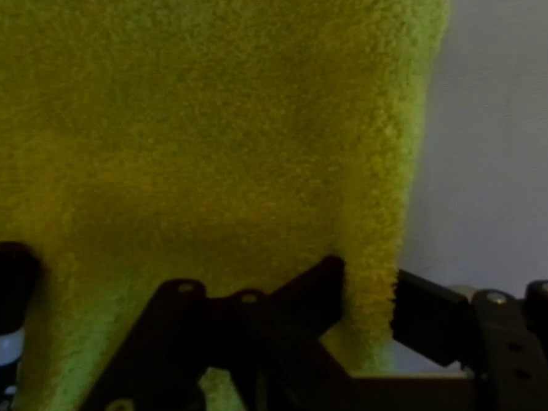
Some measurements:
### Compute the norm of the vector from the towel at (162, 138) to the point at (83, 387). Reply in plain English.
About 96mm, straight-line.

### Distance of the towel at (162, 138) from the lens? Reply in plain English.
Roughly 148mm.

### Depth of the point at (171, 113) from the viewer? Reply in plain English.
Roughly 146mm from the viewpoint.

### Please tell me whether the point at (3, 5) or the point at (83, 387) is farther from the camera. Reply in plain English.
The point at (83, 387) is further away.

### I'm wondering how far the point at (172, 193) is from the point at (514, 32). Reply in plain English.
About 119mm apart.

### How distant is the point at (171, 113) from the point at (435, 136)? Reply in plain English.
Straight line: 86mm.

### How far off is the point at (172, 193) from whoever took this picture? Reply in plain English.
Estimated at 150mm.

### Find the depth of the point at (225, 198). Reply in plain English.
Somewhere near 151mm.

